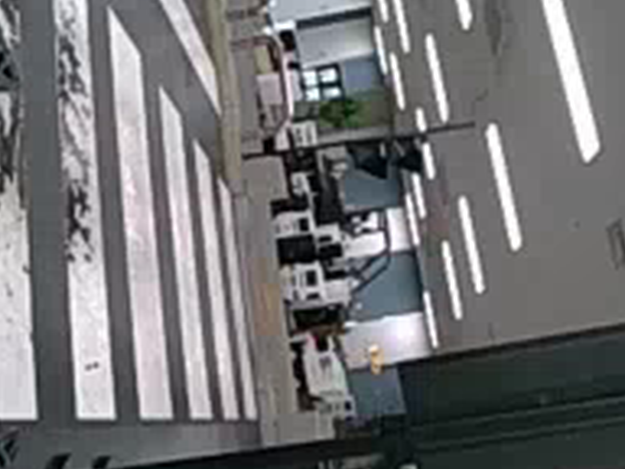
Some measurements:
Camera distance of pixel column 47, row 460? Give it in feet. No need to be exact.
8 feet.
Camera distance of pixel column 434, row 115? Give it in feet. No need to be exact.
23 feet.
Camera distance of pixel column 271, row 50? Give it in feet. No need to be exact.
23 feet.
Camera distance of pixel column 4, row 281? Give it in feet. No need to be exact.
7 feet.
